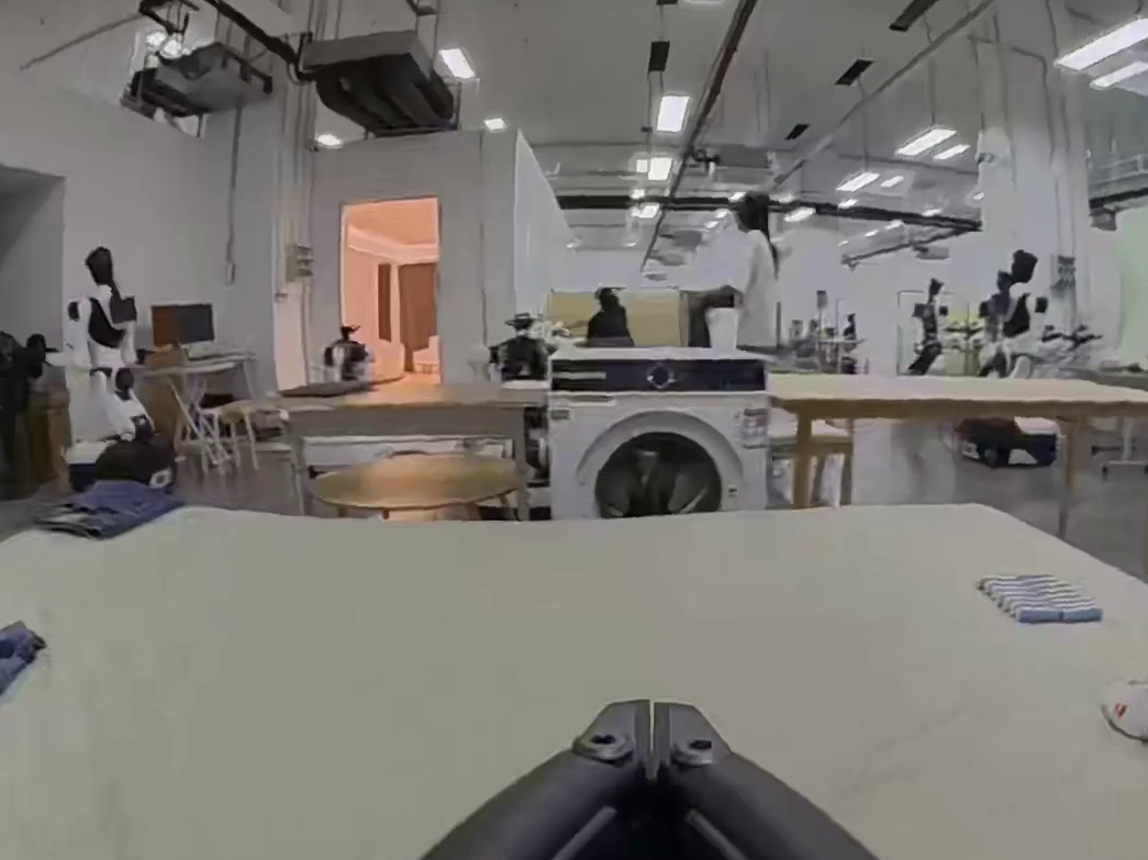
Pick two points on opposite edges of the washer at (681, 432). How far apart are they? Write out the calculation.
Actual size ≈ 58.1 cm
Opposite edges: (548, 432), (767, 432)
Apparent size = 767 − 548 = 219 px
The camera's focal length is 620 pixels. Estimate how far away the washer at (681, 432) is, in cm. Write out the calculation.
Distance = focal length × actual size ÷ apparent size = 620 × 58.1 ÷ 219 = 164.5 cm
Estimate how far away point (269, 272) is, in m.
5.35
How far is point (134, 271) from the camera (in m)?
4.09
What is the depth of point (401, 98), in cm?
502.4
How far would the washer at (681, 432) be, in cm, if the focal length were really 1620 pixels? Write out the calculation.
Distance = focal length × actual size ÷ apparent size = 1620 × 58.1 ÷ 219 = 429.8 cm
